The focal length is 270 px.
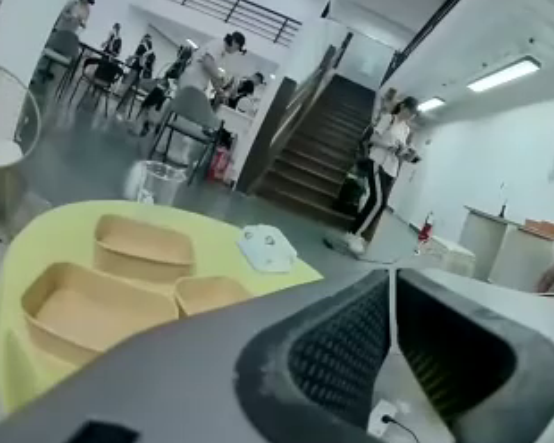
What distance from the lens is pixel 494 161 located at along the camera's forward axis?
7.812 ft

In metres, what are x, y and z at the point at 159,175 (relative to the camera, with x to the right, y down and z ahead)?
(-0.237, -0.081, 0.569)

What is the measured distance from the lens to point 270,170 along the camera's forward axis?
3.324 meters

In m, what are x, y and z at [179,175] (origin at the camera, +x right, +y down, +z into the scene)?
(-0.213, -0.090, 0.617)

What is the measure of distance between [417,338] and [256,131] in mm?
2830

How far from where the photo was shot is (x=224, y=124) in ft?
8.609

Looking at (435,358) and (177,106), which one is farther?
(177,106)

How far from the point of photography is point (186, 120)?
2.521 m

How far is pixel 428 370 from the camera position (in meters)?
0.092

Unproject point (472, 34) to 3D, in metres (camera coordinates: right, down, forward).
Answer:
(1.840, -1.830, 1.745)

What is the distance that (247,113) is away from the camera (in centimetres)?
300.4

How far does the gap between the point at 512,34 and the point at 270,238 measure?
2936 mm

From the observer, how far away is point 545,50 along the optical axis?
4.463 ft

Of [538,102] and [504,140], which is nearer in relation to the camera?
[538,102]

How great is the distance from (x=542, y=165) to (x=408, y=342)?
2.838 m

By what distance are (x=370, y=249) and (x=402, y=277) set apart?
8.880 feet

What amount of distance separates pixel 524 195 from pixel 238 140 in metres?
3.035

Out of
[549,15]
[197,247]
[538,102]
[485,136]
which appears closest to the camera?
[197,247]

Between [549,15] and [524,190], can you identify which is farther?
[524,190]

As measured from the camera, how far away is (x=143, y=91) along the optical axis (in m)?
3.755

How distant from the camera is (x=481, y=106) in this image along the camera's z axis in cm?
278.2

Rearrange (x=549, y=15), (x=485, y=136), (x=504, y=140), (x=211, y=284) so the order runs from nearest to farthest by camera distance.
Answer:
1. (x=211, y=284)
2. (x=549, y=15)
3. (x=504, y=140)
4. (x=485, y=136)

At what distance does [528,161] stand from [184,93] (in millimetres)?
3345
